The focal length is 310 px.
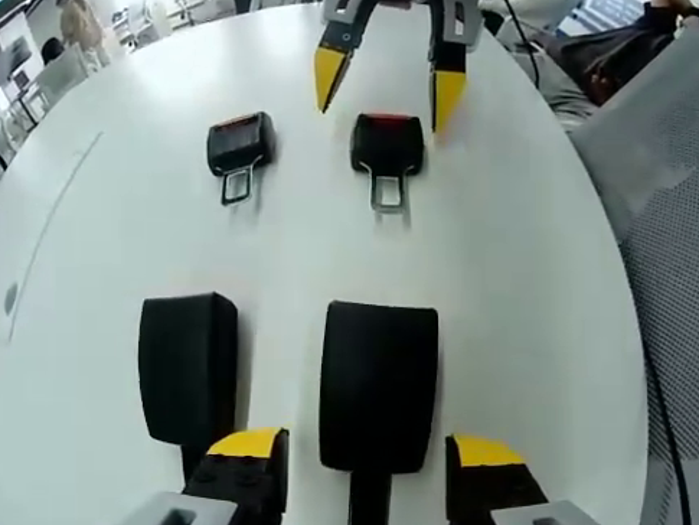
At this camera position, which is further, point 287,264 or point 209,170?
point 209,170

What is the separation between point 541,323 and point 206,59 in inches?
18.99

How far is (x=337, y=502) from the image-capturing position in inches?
4.40

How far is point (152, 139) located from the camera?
24.3 centimetres

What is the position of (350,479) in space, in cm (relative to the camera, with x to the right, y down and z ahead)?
(0.0, 10.1, 11.7)

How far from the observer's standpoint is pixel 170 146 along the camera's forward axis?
0.232 metres

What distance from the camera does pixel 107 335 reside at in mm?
152

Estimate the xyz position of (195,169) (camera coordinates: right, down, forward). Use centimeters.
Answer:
(-12.2, -7.6, 21.3)

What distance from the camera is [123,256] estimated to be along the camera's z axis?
179mm

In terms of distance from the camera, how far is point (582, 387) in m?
0.131

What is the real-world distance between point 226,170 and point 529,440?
0.255m

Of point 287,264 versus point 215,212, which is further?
point 215,212

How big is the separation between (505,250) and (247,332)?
15.9 cm

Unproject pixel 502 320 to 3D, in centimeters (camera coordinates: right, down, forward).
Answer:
(8.5, 3.1, 15.2)

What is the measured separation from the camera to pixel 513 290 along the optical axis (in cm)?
16.1

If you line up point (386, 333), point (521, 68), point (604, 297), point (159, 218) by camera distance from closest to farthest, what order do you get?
point (386, 333) → point (604, 297) → point (159, 218) → point (521, 68)

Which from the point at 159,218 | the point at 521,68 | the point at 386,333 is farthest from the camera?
the point at 521,68

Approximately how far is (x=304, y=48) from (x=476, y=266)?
33.4 centimetres

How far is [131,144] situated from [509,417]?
0.391 metres

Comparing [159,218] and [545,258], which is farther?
[159,218]

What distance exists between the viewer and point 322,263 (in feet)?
0.560

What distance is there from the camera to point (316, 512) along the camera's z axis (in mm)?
109

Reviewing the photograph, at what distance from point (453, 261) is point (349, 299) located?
64 mm
